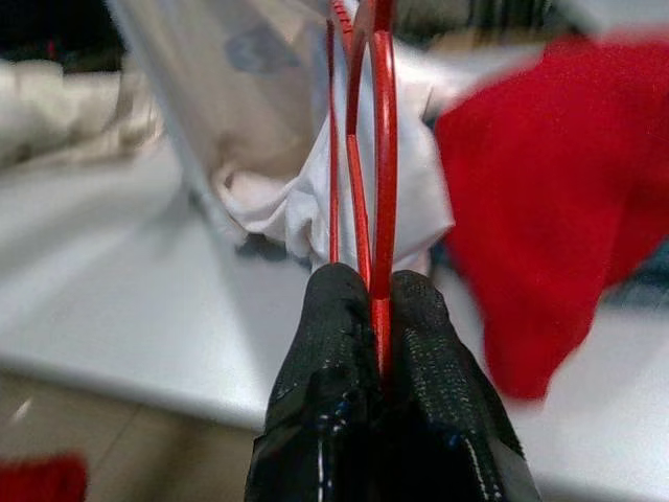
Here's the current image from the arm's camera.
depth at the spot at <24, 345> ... 11.6 inches
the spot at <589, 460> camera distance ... 7.3 inches
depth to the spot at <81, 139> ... 22.6 inches
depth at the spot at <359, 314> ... 2.9 inches
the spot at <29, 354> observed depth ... 11.3 inches
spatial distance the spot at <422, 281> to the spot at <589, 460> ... 6.3 inches
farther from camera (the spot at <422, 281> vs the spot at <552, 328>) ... the spot at <552, 328>
